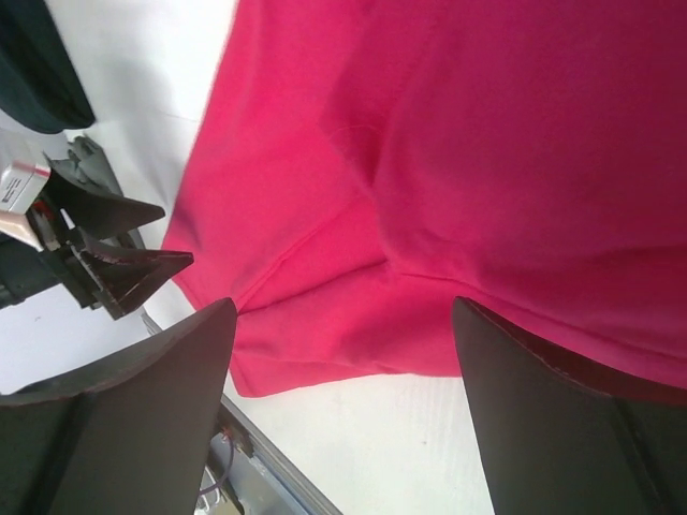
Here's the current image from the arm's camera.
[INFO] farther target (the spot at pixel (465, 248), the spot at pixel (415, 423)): the spot at pixel (415, 423)
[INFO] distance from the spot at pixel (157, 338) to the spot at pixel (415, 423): 0.209 m
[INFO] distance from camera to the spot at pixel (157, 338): 0.104 m
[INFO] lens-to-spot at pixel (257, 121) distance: 0.231 m
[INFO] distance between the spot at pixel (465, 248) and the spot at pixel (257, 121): 0.137 m
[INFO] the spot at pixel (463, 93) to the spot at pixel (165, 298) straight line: 0.612 m
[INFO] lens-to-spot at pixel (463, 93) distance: 0.142 m
